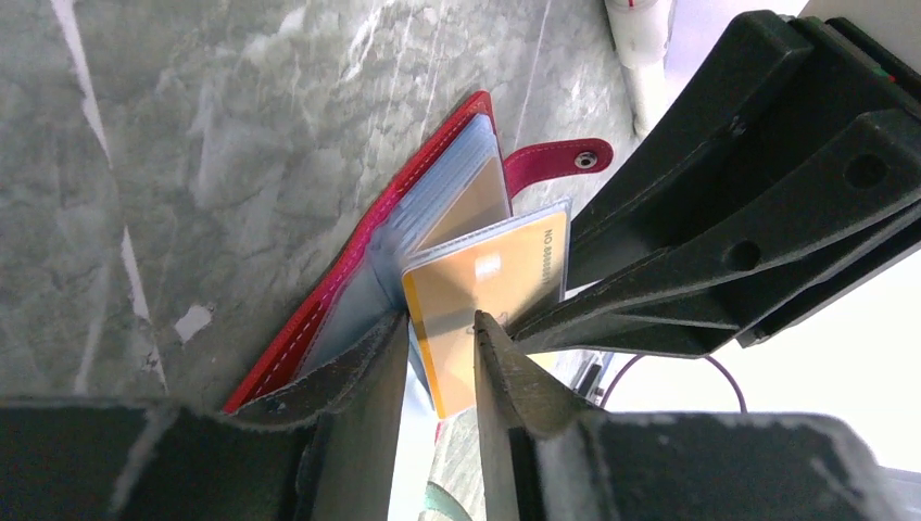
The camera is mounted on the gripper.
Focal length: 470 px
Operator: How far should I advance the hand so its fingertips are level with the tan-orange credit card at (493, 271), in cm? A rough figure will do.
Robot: 1 cm.
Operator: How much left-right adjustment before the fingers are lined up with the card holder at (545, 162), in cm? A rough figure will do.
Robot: 4 cm right.
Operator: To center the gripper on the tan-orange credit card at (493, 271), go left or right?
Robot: Right.
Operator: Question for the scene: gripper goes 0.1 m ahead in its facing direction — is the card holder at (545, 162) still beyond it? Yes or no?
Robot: No.
